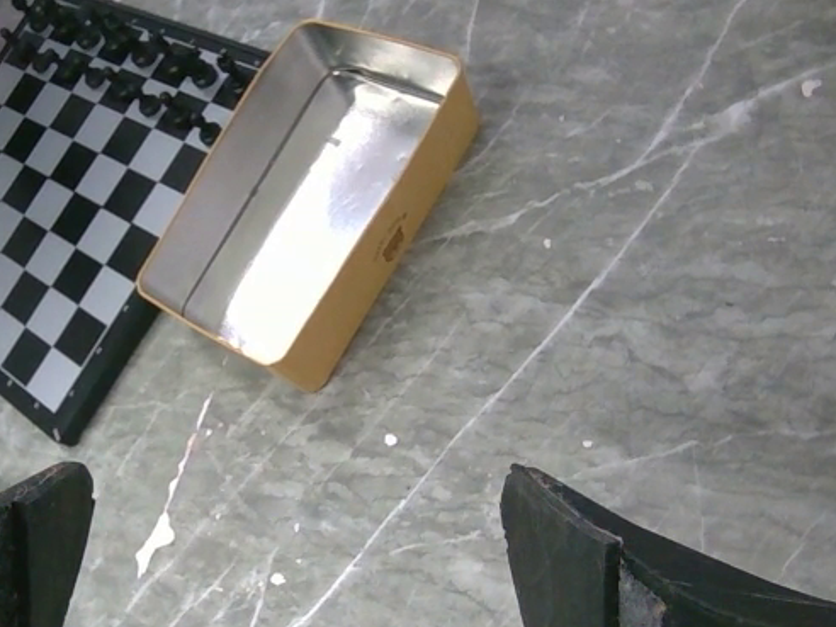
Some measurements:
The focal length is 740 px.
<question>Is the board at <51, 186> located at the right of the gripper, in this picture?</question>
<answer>No.</answer>
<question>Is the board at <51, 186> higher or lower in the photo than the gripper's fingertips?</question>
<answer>Higher.</answer>
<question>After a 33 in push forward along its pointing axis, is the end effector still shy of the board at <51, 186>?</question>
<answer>No.</answer>
